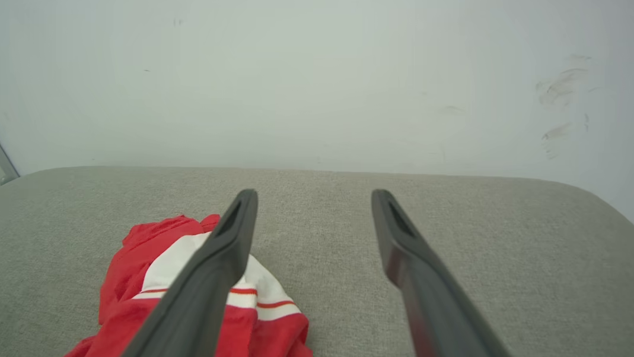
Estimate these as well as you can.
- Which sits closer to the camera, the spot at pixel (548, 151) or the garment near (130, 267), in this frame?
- The garment near (130, 267) is the nearer one.
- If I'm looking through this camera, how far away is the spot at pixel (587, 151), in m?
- Estimated at 0.567 meters.
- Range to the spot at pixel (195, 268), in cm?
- Looks like 7.3 centimeters.
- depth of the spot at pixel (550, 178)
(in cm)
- Somewhere near 60.5 centimeters.
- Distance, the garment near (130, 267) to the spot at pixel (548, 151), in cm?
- About 73.1 centimeters.
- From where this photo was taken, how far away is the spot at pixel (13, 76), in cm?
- Somewhere near 69.3 centimeters.
